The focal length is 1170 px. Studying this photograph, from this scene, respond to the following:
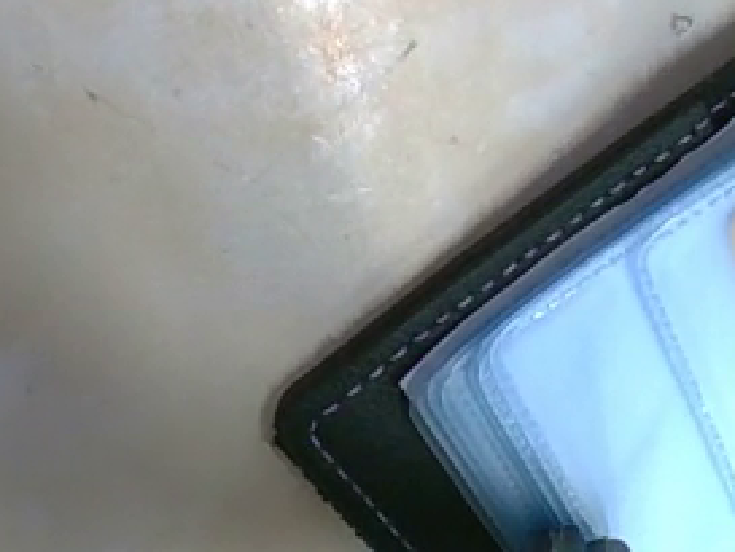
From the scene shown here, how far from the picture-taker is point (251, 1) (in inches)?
4.16

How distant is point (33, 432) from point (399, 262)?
0.039 metres

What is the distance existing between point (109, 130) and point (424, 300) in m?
0.036

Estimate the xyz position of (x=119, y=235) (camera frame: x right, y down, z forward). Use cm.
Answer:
(-2.1, -0.3, 10.8)

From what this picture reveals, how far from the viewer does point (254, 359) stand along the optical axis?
11.9cm

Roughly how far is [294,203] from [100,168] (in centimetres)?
1.8

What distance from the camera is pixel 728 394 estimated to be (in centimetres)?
13.7

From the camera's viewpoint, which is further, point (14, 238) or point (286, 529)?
point (286, 529)

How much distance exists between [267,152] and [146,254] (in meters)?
0.014

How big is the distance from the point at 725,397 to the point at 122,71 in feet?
0.257

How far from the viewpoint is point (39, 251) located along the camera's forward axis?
10.6 cm

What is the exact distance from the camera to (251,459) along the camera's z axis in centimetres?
12.4

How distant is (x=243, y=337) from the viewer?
0.387ft

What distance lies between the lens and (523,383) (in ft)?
0.412

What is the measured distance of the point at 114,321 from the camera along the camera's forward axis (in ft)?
0.365

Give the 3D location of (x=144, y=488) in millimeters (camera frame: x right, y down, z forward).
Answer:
(-22, 21, 119)

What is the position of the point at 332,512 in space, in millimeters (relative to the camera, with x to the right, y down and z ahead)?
(-4, 27, 131)

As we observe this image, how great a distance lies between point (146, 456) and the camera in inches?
4.64

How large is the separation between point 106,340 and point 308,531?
0.112 feet
